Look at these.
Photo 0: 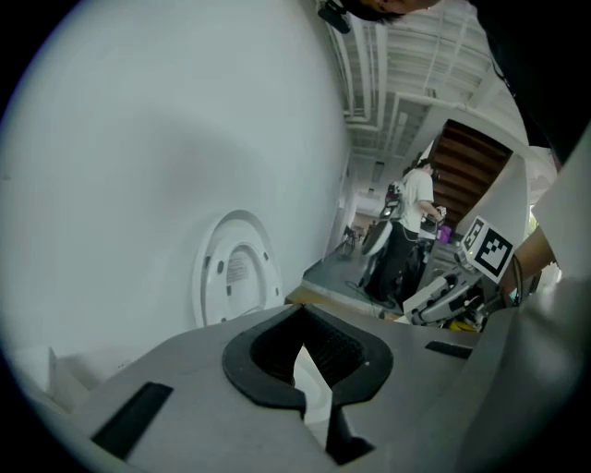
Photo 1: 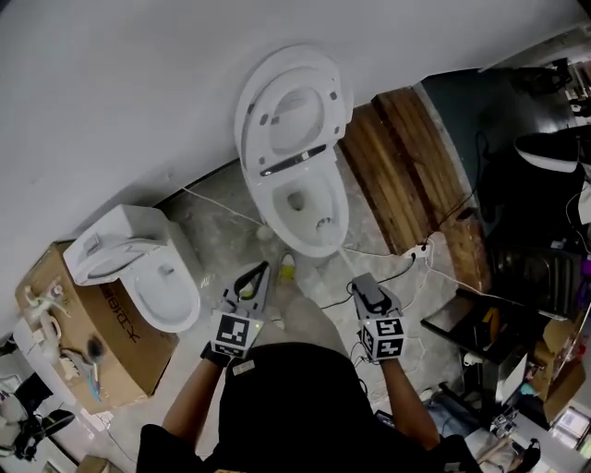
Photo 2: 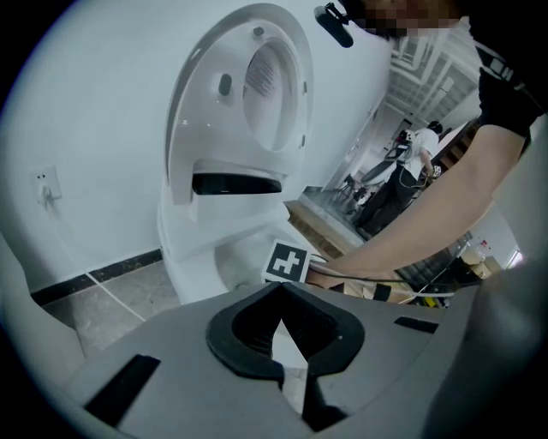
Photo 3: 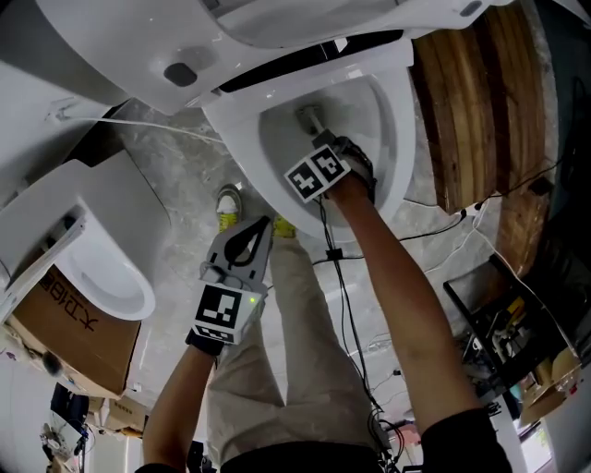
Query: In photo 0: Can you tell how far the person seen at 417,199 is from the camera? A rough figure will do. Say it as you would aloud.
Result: one thousand fifty-seven millimetres
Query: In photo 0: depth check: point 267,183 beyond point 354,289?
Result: no
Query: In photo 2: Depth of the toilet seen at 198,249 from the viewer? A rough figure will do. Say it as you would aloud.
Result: two hundred nineteen millimetres
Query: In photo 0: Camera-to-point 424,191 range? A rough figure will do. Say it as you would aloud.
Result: nine hundred eighty-six millimetres
